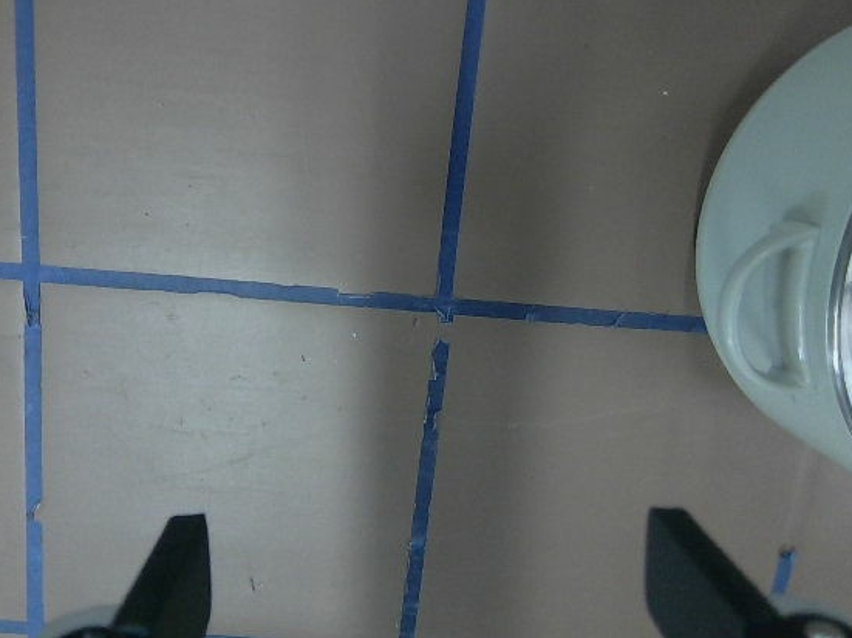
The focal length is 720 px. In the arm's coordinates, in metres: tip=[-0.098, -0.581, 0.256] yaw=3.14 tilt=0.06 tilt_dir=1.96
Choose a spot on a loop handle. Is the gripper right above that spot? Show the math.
Loop handle: pixel (772, 323)
Going straight down, the gripper lands at: (379, 294)
Error right in the image ≈ 0.166 m
Error up in the image ≈ 0.005 m (as if seen from straight overhead; perspective puts the point's pixel below the landing spot)
Image right, in the arm's axes = (cos(yaw), sin(yaw)) = (cos(3.14), sin(3.14)) = (-1.000, 0.002)
Image up, in the arm's axes = (-sin(yaw), cos(yaw)) = (-0.002, -1.000)
Move = error right * image right + error up * image up = 0.166 * (-1.000, 0.002) + 0.005 * (-0.002, -1.000) = (-0.166, -0.005) m
Goal = tip + move = (-0.098, -0.581) + (-0.166, -0.005) = (-0.264, -0.586) m
Length of the move = sqrt((-0.166)^2 + (-0.005)^2) = 0.166 m
Lined up (within 0.02 m)? 0.166 >= 0.02, so no
